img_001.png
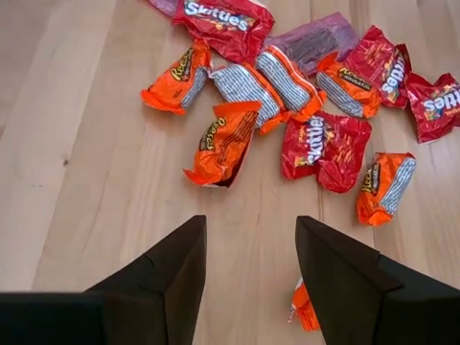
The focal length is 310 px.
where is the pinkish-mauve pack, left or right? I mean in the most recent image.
Right
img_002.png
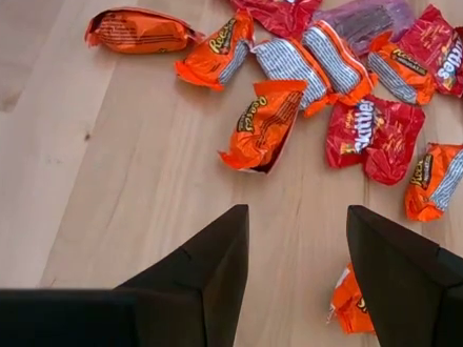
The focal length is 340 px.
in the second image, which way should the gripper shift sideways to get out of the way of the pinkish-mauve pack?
Left
